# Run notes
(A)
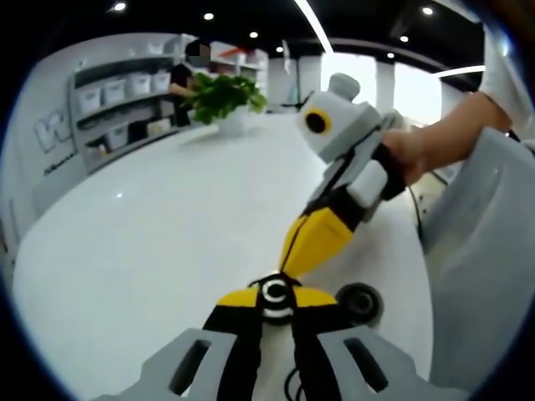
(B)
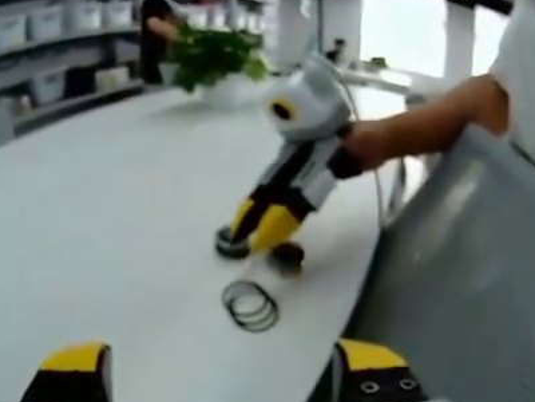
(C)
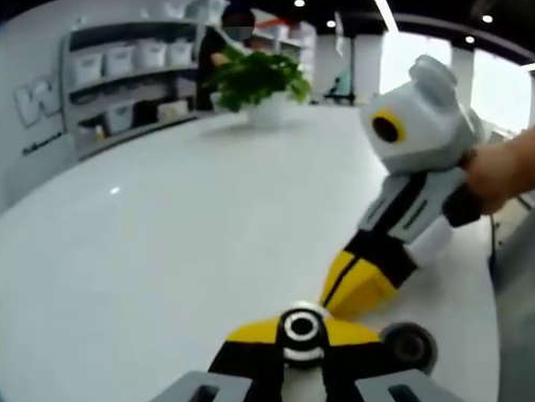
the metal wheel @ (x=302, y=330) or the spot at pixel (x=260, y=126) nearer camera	the metal wheel @ (x=302, y=330)
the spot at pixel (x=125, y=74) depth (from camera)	1465 millimetres
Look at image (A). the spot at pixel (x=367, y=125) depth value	130 millimetres
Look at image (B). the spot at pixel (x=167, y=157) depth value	565 millimetres
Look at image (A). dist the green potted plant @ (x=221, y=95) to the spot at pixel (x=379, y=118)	632 millimetres
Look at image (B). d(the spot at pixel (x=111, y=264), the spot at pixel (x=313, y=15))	5276 millimetres
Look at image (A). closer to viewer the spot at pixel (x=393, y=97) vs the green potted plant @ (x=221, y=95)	the green potted plant @ (x=221, y=95)
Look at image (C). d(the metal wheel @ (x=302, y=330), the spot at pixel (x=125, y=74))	2201 millimetres
